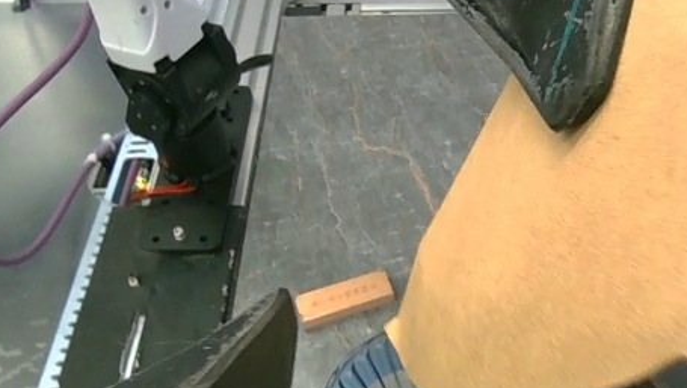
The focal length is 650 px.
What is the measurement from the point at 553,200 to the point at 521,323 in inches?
0.92

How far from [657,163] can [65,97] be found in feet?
2.306

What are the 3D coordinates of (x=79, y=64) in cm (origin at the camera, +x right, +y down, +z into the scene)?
(-27.6, -13.6, 74.0)

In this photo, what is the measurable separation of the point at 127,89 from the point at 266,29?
26.1 cm

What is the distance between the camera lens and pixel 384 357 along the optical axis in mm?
291

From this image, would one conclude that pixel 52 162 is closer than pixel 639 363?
No

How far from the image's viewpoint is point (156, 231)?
57.8cm

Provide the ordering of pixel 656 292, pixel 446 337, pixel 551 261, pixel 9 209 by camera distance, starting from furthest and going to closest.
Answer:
1. pixel 9 209
2. pixel 446 337
3. pixel 551 261
4. pixel 656 292

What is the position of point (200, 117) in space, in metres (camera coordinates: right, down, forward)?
(-0.110, -0.060, 0.537)

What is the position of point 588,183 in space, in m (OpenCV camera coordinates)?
(0.042, -0.002, 0.107)

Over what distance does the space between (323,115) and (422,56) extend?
13.2 centimetres

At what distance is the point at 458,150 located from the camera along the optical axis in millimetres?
615

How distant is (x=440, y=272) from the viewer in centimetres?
15.5

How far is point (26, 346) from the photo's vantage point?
52.8 cm

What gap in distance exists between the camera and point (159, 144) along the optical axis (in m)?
0.570

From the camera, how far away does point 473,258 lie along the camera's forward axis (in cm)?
14.0

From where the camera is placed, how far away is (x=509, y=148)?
142mm

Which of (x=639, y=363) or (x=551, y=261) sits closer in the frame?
(x=639, y=363)

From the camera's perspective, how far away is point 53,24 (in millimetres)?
788

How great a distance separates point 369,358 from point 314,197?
0.318m

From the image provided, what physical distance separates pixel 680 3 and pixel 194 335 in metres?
0.475

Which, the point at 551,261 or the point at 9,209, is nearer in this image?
the point at 551,261

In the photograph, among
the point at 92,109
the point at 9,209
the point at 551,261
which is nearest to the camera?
the point at 551,261
